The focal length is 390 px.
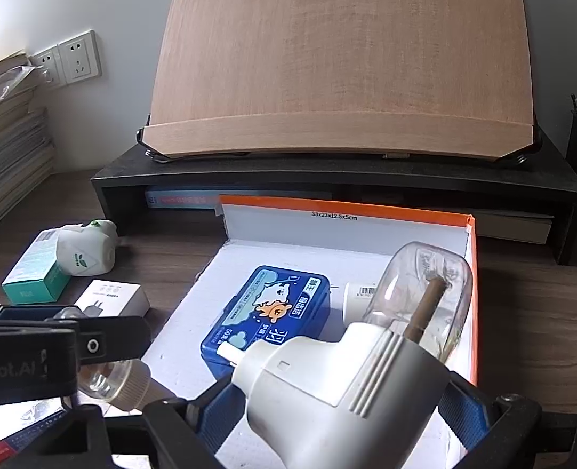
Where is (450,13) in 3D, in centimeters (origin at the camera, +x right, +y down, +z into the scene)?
(14.7, -22.0, 32.1)

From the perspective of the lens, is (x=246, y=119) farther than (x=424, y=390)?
Yes

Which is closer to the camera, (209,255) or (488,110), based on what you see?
(488,110)

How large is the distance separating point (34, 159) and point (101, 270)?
439 millimetres

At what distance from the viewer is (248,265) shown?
1.159 ft

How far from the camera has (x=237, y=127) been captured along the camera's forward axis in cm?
36.5

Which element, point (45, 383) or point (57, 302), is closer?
point (45, 383)

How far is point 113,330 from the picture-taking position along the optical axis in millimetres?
137

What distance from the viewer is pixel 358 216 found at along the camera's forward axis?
329 mm

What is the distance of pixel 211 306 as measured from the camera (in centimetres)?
31.5

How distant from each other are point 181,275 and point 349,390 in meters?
0.29

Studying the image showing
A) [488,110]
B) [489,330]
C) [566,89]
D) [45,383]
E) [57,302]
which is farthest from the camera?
[566,89]

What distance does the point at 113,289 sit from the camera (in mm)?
314

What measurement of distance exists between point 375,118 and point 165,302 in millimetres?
239

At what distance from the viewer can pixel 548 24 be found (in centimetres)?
36.0

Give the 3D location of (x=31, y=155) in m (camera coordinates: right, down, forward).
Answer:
(-0.487, -0.162, 0.630)

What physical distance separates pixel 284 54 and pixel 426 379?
1.149ft

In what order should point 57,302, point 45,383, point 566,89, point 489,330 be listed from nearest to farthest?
point 45,383, point 489,330, point 57,302, point 566,89

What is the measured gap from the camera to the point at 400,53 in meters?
0.34

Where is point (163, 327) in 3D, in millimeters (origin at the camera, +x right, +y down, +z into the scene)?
(-101, 71, 303)

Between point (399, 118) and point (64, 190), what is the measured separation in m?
0.56

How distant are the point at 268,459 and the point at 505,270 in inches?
9.71

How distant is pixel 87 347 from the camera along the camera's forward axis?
12.6 cm
